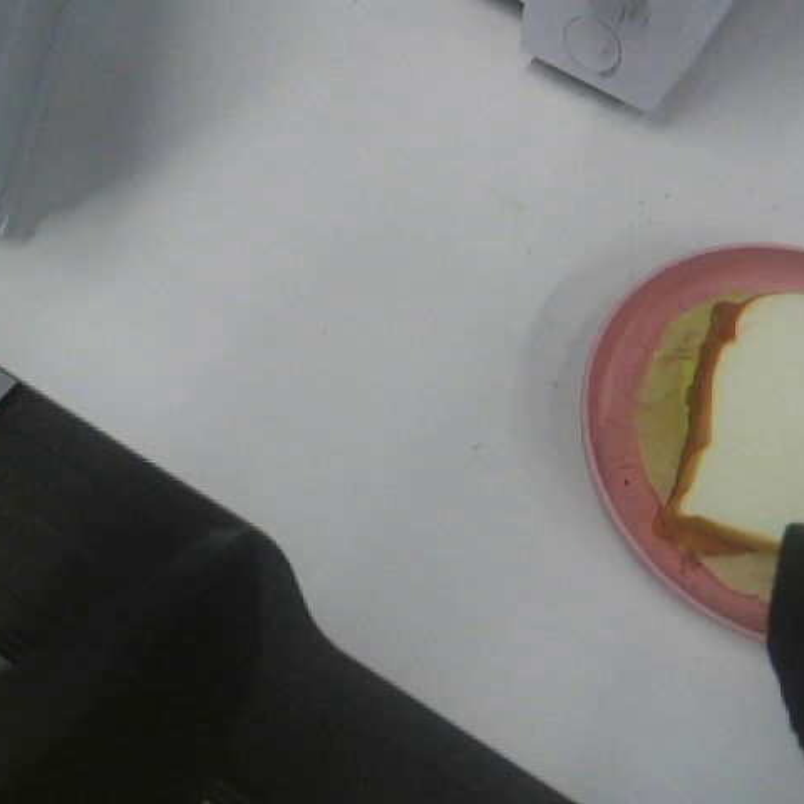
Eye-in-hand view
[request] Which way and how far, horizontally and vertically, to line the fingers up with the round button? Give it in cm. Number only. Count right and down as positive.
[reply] 5.2, -7.4
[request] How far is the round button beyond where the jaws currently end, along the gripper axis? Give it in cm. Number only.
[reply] 40.8
